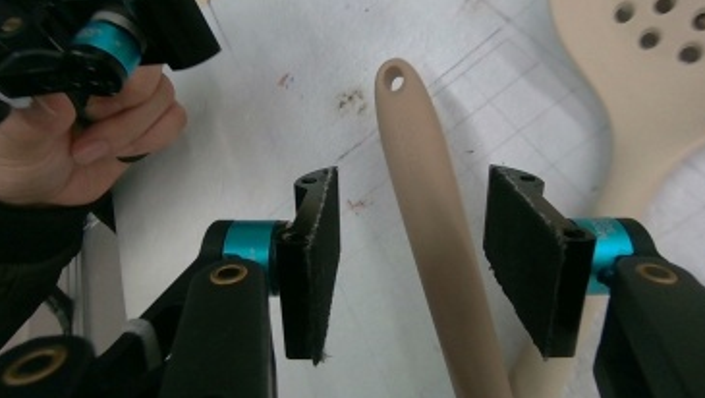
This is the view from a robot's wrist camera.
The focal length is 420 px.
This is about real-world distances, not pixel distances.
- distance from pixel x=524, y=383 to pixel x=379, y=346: 6 cm
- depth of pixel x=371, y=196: 18 cm
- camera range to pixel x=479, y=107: 17 cm
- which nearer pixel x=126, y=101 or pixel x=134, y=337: pixel x=134, y=337
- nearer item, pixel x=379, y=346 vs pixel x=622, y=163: pixel x=622, y=163
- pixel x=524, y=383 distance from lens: 12 cm
